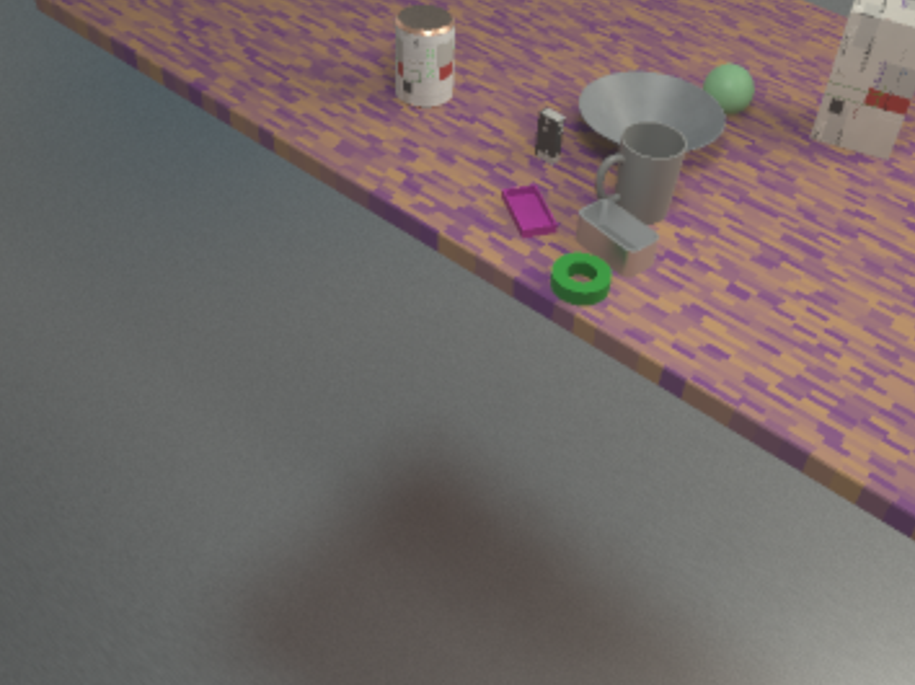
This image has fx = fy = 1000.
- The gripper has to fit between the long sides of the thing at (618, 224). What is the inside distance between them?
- 4.2 centimetres
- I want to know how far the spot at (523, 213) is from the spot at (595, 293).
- 16.1 centimetres
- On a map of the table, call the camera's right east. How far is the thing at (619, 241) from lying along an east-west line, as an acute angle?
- 51 degrees
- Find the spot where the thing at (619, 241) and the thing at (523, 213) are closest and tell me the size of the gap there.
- 2.2 centimetres
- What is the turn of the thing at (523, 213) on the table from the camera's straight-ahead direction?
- 17 degrees
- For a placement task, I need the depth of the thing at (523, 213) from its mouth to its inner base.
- 1.1 centimetres
